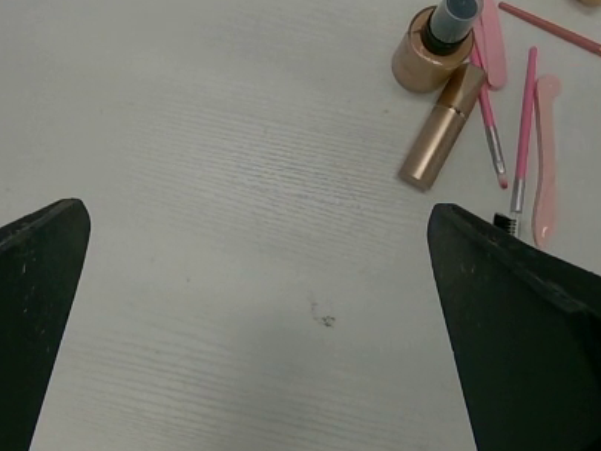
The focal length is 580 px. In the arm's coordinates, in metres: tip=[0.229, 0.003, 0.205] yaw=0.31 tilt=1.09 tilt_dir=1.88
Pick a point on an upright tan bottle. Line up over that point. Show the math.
Upright tan bottle: at (434, 46)
Where the gripper would land: (270, 245)
Gap right in the picture ≈ 0.084 m
Gap up in the picture ≈ 0.099 m
Picture right, in the arm's axes = (cos(yaw), sin(yaw)) = (cos(0.31), sin(0.31)) = (0.952, 0.305)
Picture up, in the arm's axes = (-sin(yaw), cos(yaw)) = (-0.305, 0.952)
Move = gap right × picture right + gap up × picture up = 0.084 × (0.952, 0.305) + 0.099 × (-0.305, 0.952) = (0.050, 0.120) m
Target = tip + move = (0.229, 0.003) + (0.050, 0.120) = (0.279, 0.123) m
Distance to move = √(0.050² + 0.120²) = 0.130 m
Already lined up (within 0.02 m)? 0.130 ≥ 0.02, so no
